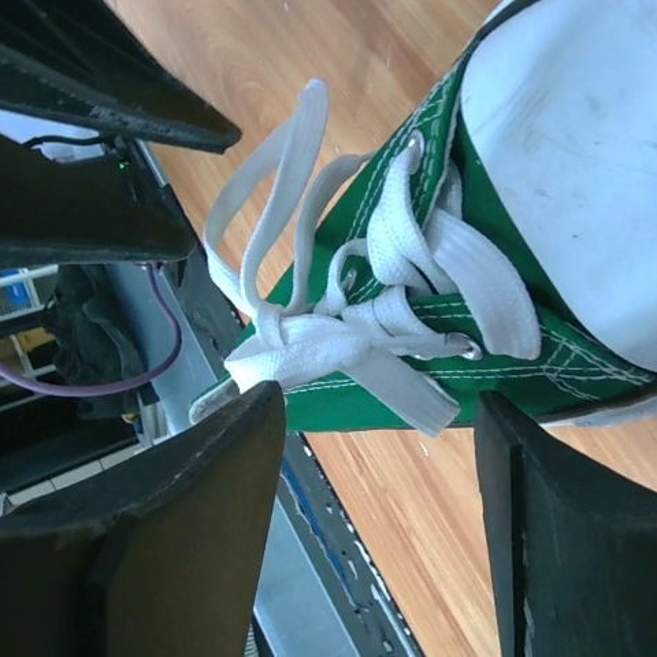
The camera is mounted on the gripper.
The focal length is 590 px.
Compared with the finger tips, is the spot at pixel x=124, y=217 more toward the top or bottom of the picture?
top

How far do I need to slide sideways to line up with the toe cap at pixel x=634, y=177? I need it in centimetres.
4.1 to the right

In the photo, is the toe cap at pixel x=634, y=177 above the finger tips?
yes

